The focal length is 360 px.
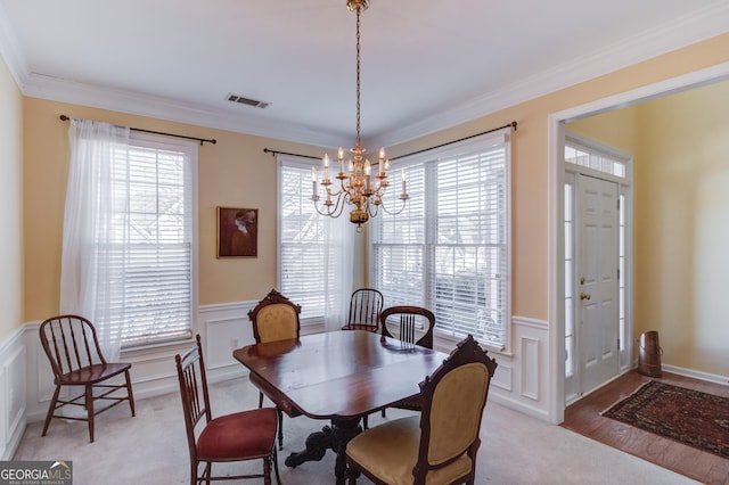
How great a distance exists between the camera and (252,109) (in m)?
3.85

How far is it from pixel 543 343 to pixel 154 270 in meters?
3.72

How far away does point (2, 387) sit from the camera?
7.80ft

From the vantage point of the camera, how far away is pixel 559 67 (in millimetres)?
2895

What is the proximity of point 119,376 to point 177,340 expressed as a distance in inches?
22.1

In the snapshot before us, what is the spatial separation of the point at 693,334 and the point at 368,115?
4411 mm

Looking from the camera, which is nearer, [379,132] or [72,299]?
[72,299]

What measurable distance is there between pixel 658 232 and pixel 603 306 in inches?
53.3

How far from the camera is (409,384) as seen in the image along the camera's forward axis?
2.00 meters

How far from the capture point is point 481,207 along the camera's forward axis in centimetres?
361

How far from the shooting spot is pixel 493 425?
300 cm

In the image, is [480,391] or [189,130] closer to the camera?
[480,391]

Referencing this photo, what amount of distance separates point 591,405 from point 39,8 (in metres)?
5.17

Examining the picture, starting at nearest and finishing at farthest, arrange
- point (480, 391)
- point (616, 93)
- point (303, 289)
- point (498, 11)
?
point (480, 391)
point (498, 11)
point (616, 93)
point (303, 289)

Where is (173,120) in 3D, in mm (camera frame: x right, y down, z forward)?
(-1968, -1263, 3703)

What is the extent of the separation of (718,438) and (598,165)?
260 centimetres

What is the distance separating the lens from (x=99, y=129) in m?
3.28

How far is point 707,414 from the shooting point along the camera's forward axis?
313 cm

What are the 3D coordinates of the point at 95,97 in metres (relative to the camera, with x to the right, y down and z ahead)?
(-2.48, -1.34, 3.31)

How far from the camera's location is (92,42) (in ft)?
8.37

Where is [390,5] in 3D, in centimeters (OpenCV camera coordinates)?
(15, -141, 213)

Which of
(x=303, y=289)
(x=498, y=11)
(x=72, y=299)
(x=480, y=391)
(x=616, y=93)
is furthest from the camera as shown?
(x=303, y=289)

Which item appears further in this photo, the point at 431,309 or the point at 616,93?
the point at 431,309
